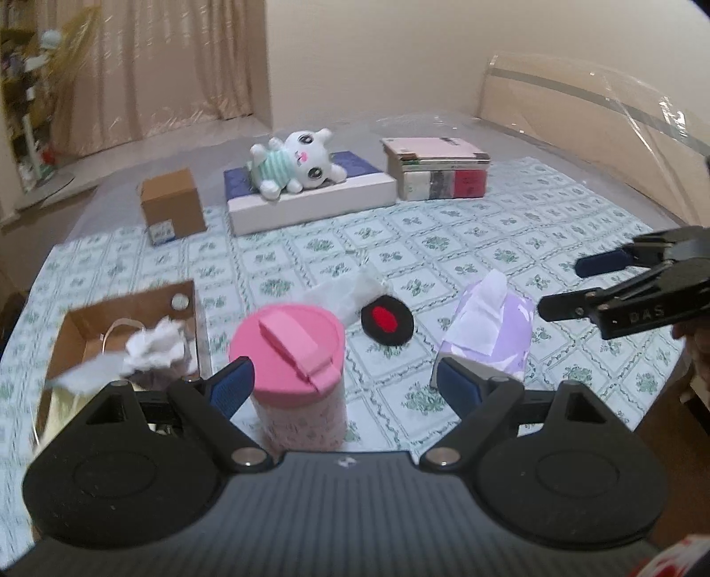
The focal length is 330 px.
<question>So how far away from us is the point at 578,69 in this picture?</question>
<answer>Approx. 103.3 centimeters.</answer>
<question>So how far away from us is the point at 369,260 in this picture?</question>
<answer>Approx. 56.1 centimeters.</answer>
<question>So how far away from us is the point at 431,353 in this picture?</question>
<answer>Approx. 40.0 centimeters.</answer>
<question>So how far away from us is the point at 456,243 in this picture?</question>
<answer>Approx. 59.6 centimeters.</answer>
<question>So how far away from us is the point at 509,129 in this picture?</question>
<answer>Approx. 150.5 centimeters.</answer>
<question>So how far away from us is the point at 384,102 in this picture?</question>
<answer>Approx. 147.8 centimeters.</answer>
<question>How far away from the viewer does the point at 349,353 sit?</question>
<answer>Approx. 40.7 centimeters.</answer>
